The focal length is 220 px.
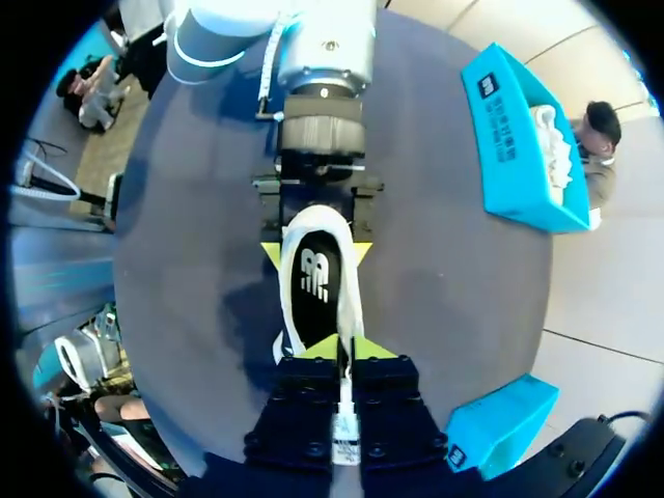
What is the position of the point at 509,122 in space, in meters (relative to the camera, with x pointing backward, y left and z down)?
(-0.242, -0.277, -0.225)

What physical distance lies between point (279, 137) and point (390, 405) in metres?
0.162

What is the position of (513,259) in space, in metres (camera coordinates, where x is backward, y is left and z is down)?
(-0.356, -0.342, 0.010)

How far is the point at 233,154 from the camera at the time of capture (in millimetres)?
249

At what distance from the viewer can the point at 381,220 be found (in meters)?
0.293

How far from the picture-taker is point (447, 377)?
327 mm

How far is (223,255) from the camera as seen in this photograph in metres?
0.250

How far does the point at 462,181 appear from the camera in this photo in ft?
1.060

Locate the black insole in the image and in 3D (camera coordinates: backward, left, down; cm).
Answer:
(314, 277), at (-23.8, 3.5, 2.5)

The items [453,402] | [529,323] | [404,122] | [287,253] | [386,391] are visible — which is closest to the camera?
[386,391]

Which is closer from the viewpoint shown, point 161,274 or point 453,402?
point 161,274

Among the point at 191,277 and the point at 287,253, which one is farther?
the point at 191,277

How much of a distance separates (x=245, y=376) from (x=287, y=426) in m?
0.268

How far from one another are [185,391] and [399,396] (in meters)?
0.372

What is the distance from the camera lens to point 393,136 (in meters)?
0.296

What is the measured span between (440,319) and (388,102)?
0.366 meters

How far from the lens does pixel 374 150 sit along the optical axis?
0.949 ft

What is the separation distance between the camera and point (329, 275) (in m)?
0.241
